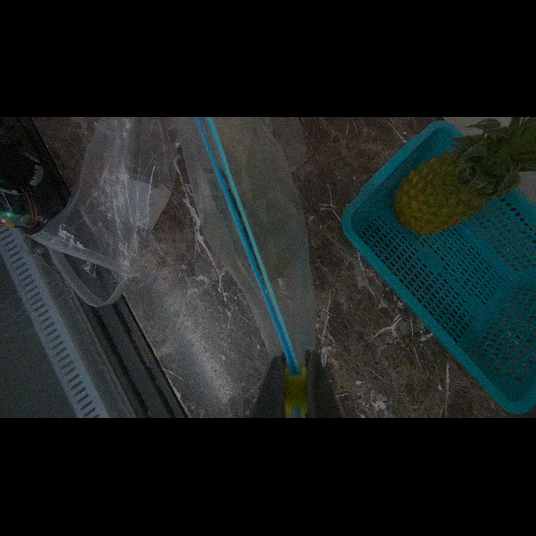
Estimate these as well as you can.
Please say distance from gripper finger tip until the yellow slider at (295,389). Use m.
0.012 m
